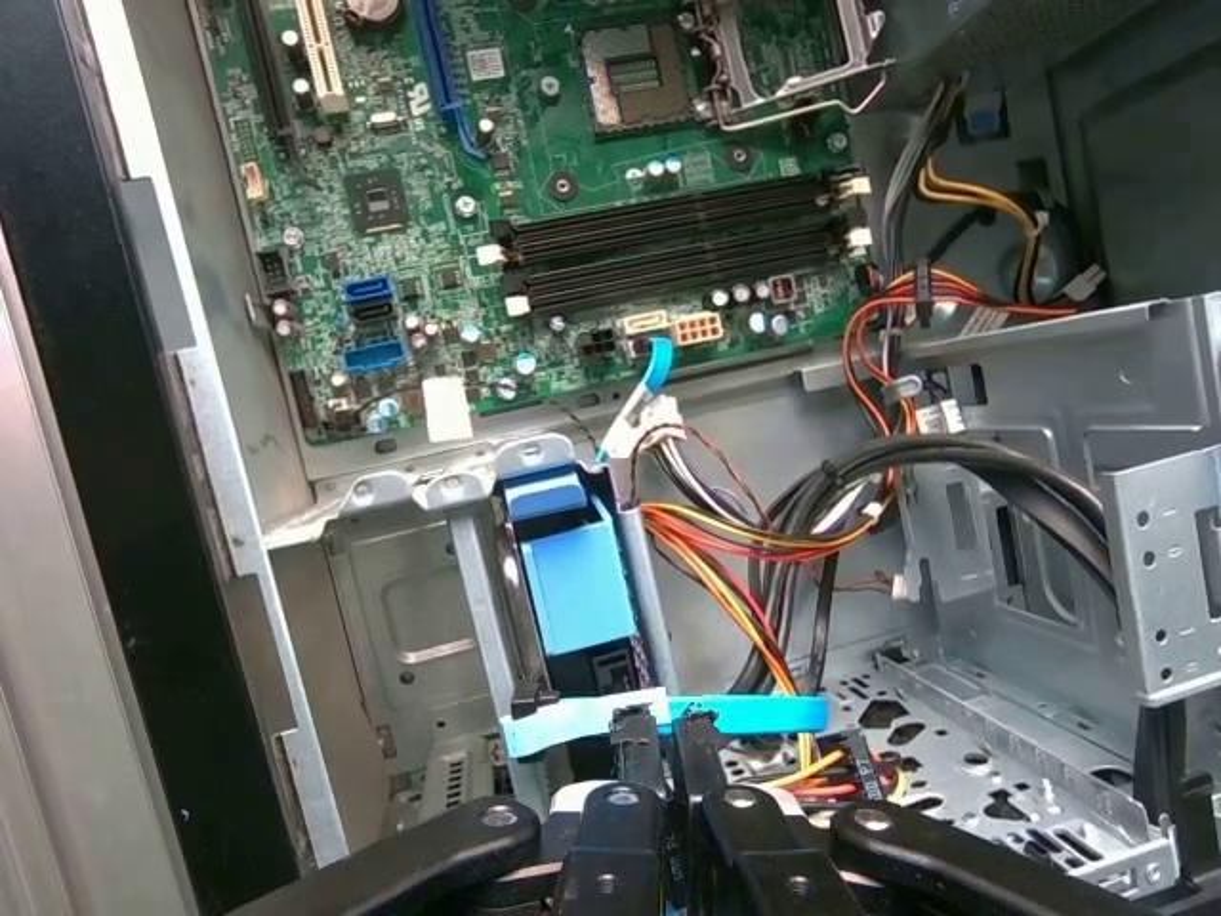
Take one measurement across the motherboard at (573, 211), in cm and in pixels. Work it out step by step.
Actual size ≈ 24.4 cm
Edges: (249, 222), (857, 203)
Apparent size = √((857 − 249)² + (222 − 203)²) = 608 px
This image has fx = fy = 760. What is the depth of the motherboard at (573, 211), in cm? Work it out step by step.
Depth = focal length × actual size ÷ apparent size = 760 × 24.4 ÷ 608 = 30.5 cm
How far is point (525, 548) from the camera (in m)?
0.17
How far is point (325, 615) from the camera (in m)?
0.29
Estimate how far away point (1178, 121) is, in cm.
29.7
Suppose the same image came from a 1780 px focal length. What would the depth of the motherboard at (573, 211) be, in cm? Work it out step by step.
Depth = focal length × actual size ÷ apparent size = 1780 × 24.4 ÷ 608 = 71.4 cm
